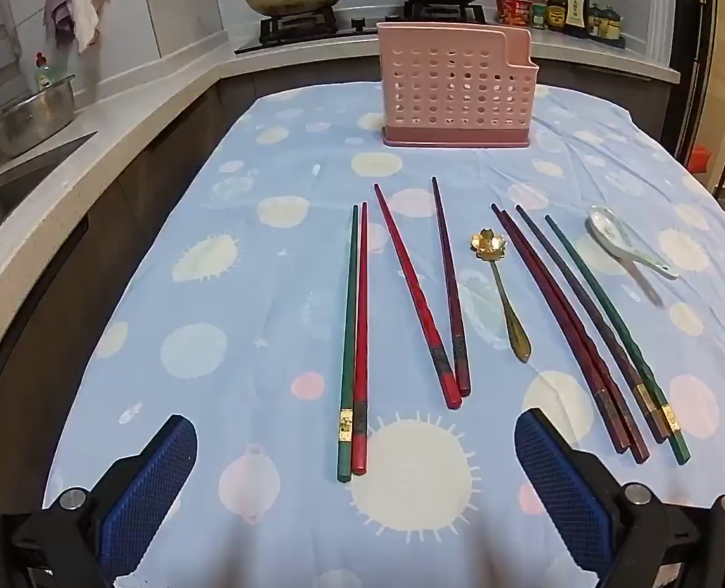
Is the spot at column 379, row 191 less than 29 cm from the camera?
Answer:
No
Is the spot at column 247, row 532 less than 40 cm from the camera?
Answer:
Yes
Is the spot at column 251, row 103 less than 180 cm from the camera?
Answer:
Yes
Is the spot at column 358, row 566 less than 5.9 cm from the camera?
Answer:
No
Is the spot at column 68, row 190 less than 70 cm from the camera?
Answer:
Yes
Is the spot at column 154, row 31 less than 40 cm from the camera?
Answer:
No
